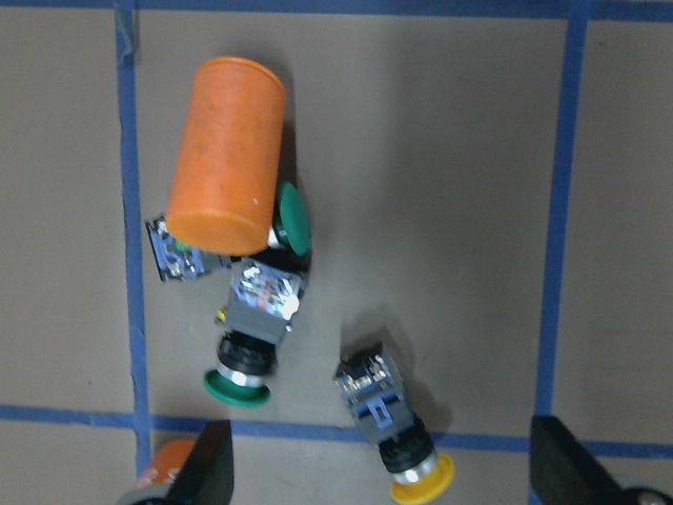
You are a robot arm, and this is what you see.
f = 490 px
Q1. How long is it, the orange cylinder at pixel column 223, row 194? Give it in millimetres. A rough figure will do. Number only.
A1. 90

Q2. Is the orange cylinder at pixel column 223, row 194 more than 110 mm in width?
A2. No.

